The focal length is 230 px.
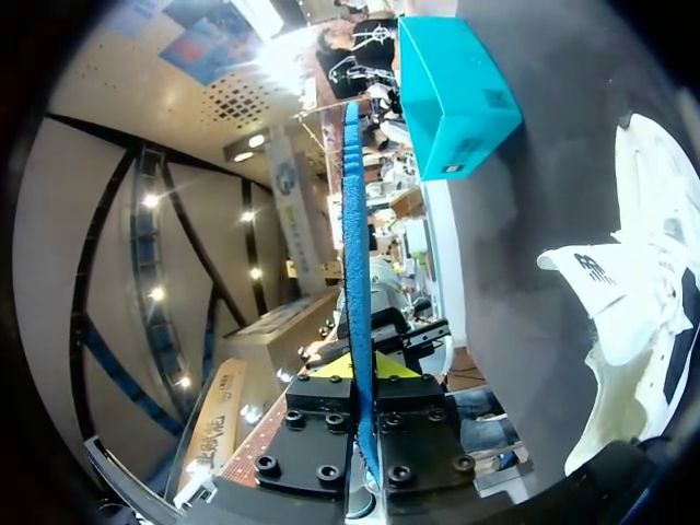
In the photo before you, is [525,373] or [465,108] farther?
[525,373]

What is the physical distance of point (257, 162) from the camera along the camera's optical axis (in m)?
6.177

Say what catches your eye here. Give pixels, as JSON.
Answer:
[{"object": "insole", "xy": [352, 219]}]

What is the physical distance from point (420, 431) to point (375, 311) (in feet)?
0.521

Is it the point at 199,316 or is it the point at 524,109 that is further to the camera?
the point at 199,316

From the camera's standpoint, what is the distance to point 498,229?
46.4 centimetres

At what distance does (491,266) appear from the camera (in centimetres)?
54.2

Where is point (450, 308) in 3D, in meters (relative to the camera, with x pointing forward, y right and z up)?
(1.293, 0.503, -0.237)

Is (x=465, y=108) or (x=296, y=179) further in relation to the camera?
(x=296, y=179)

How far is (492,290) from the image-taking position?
553mm

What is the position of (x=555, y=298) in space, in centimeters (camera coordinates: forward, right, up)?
(27.1, 30.0, -4.6)

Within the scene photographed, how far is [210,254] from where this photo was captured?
18.126 feet

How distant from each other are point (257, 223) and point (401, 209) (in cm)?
700.6

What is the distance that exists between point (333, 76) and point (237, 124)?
10.182 feet

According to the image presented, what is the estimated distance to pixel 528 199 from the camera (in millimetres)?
310

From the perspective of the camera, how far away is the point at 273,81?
13.827 ft

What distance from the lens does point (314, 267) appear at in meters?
7.475

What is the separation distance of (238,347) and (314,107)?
6990mm
